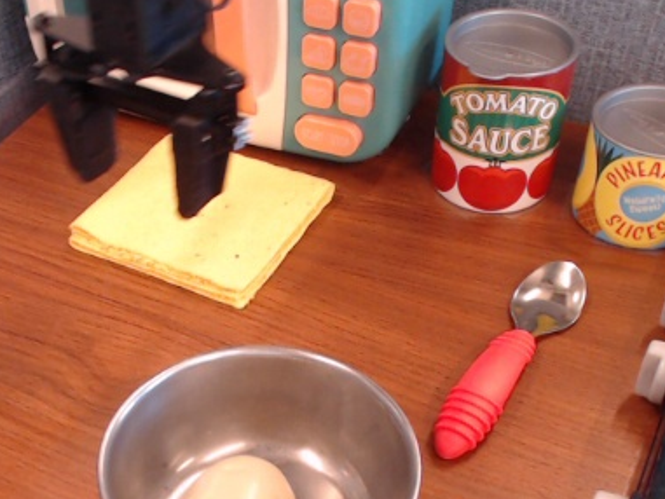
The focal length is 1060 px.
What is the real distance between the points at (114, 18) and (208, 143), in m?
0.058
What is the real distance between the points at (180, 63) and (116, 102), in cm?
4.0
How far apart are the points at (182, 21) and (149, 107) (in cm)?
3.6
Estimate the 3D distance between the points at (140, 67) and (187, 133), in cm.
3.1
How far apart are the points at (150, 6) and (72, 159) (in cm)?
9.0
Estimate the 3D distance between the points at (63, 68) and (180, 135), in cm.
6.4
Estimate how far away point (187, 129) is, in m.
0.412
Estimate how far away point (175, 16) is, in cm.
41.1
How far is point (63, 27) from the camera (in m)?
0.434
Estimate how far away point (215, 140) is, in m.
0.421
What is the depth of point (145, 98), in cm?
42.8
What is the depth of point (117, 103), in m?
0.438
